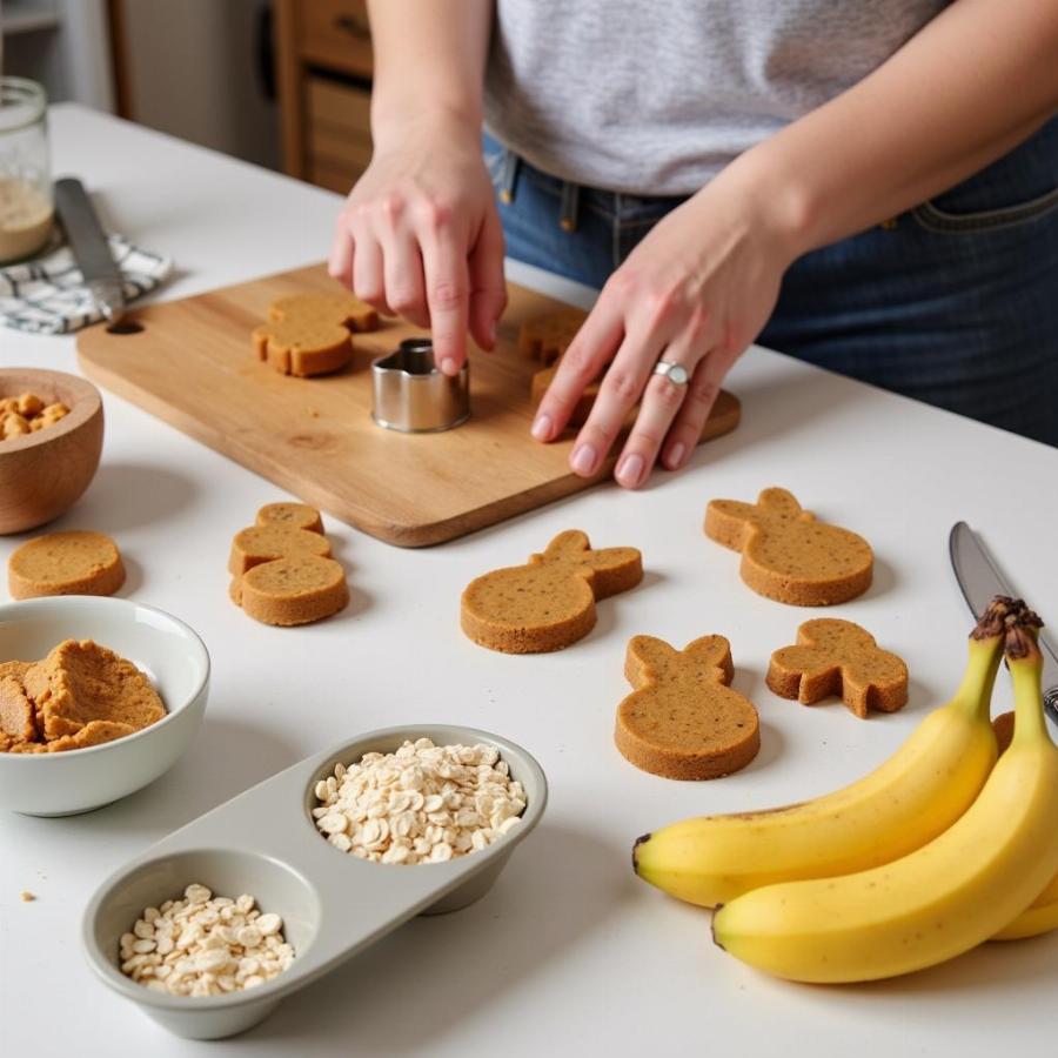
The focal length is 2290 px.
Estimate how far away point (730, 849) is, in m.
0.976
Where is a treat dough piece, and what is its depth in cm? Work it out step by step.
Location: (548, 595)
Opposite edges: (463, 630), (640, 555)
Apparent span = sqrt((640 - 463)^2 + (630 - 555)^2) = 192 px
Physical span: about 10.1 cm
Distance = focal length * physical span / apparent span = 2290 * 10.1 / 192 = 120.5 cm
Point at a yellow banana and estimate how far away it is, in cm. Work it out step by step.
Location: (844, 811)
Opposite edges: (675, 896), (989, 727)
Apparent span = sqrt((989 - 675)^2 + (896 - 727)^2) = 357 px
Physical span: about 15.3 cm
Distance = focal length * physical span / apparent span = 2290 * 15.3 / 357 = 98.1 cm
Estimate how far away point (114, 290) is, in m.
1.576
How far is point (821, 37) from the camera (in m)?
1.505
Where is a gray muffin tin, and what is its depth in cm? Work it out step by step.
Location: (293, 879)
Opposite edges: (88, 961), (543, 781)
Apparent span = sqrt((543 - 88)^2 + (961 - 781)^2) = 489 px
Physical span: about 20.5 cm
Distance = focal length * physical span / apparent span = 2290 * 20.5 / 489 = 96.0 cm
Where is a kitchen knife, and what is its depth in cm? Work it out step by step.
Location: (91, 248)
Opposite edges: (64, 179), (118, 320)
Apparent span = sqrt((118 - 64)^2 + (320 - 179)^2) = 151 px
Physical span: about 11.0 cm
Distance = focal length * physical span / apparent span = 2290 * 11.0 / 151 = 166.8 cm
